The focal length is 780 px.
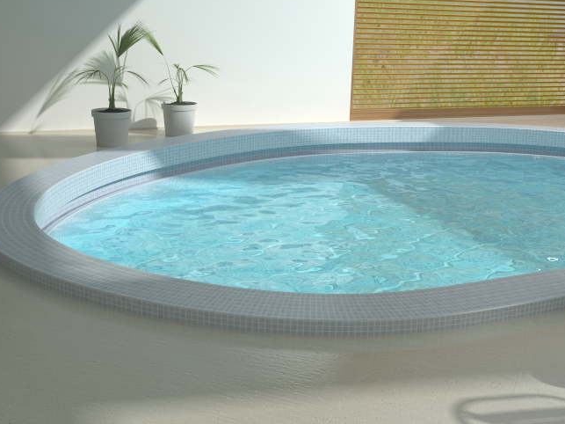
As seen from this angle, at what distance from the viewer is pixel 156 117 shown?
938cm

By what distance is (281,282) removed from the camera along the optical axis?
5.14m

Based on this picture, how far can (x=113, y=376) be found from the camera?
328 centimetres

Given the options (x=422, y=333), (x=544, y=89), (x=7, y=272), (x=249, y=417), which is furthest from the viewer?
(x=544, y=89)

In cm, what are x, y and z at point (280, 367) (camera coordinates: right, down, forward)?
(-1, 67, 339)

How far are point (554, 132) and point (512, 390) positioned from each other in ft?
23.6

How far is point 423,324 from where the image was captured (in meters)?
3.76

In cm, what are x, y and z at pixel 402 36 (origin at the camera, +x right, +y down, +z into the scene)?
(269, -395, 1735)

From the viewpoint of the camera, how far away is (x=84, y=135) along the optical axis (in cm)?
887

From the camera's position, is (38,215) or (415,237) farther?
(415,237)

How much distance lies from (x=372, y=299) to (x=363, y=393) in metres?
0.85

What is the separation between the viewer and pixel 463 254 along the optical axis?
5812mm

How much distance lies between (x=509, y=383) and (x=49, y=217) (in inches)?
167

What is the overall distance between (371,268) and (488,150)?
204 inches

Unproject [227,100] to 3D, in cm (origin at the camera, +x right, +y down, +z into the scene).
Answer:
(-69, -138, 966)

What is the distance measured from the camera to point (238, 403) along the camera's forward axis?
3.08 meters

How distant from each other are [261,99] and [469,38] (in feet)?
28.3

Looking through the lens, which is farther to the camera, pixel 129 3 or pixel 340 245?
pixel 129 3

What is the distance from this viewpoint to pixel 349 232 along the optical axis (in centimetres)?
629

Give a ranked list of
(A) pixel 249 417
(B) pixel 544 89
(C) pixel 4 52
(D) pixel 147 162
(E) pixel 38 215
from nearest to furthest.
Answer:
(A) pixel 249 417 < (E) pixel 38 215 < (D) pixel 147 162 < (C) pixel 4 52 < (B) pixel 544 89

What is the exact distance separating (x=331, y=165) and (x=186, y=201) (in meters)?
2.31

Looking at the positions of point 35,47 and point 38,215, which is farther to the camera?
point 35,47

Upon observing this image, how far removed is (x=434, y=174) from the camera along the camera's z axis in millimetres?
8568
